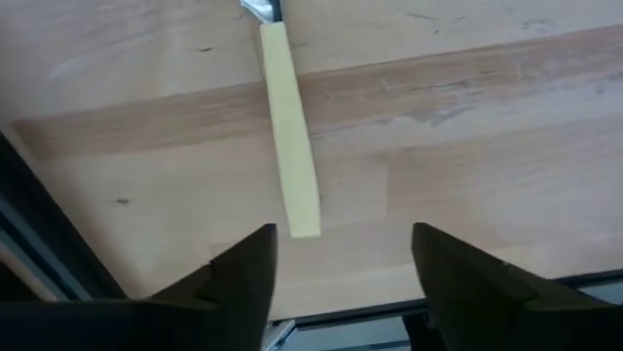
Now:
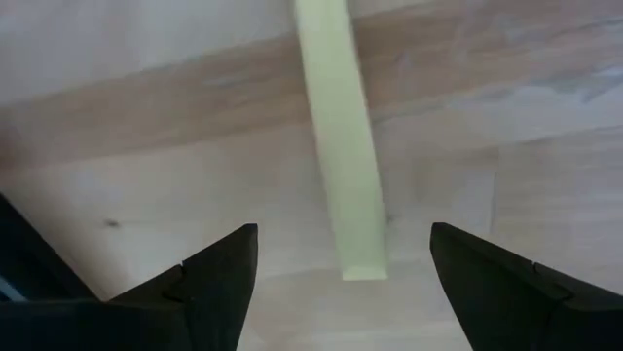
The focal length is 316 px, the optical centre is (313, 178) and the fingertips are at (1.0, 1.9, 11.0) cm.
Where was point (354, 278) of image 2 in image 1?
[299, 236]
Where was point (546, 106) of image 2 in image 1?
[412, 129]
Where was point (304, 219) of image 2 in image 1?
[260, 196]
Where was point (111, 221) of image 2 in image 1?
[122, 200]
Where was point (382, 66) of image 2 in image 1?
[315, 102]
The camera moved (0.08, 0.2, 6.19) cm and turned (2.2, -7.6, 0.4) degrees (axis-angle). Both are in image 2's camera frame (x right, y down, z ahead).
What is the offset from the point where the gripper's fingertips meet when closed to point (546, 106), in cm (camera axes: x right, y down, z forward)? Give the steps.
In image 1: (412, 129)
Lens distortion: small
Without the rotation = (412, 129) rotated by (-2.2, 7.6, -0.4) degrees = (459, 138)
Shift in x = 459 − 546 = -87 px
Pixels from centre = 459 − 313 = 146 px
Depth = (focal length × move right − pixels from centre × move ahead) ÷ shift = (316 × 0.08 − 146 × 6.19) ÷ (-87) = (25.28 − 903.74) ÷ (-87) = -878.46 ÷ (-87) = 10.1 cm
Right of the camera = (x − centre x) × depth ÷ focal length = (546 − 313) × 10.1 ÷ 316 = 7.4 cm
Down from the camera = (y − centre y) × depth ÷ focal length = (106 − 178) × 10.1 ÷ 316 = -2.3 cm
Offset = (right, down, depth) − fingertips = (7.4, -2.3, 10.1) − (1.0, 1.9, 11.0) = (6.4, -4.2, -0.9) cm
Would closing now pinch that exact spot? no
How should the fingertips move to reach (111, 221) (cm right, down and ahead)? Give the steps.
In image 1: (122, 200)
Lens distortion: small
Without the rotation = (122, 200) rotated by (-2.2, 7.6, -0.4) degrees = (175, 211)
Shift in x = 175 − 111 = 64 px
Pixels from centre = 175 − 313 = -138 px
Depth = (focal length × move right − pixels from centre × move ahead) ÷ shift = (316 × 0.08 − (-138) × 6.19) ÷ 64 = (25.28 − (-854.22)) ÷ 64 = 879.5 ÷ 64 = 13.7 cm
Right of the camera = (x − centre x) × depth ÷ focal length = (111 − 313) × 13.7 ÷ 316 = -8.8 cm
Down from the camera = (y − centre y) × depth ÷ focal length = (221 − 178) × 13.7 ÷ 316 = 1.9 cm
Offset = (right, down, depth) − fingertips = (-8.8, 1.9, 13.7) − (1.0, 1.9, 11.0) = (-9.8, 0.0, 2.7) cm
Would closing now pinch that exact spot? no
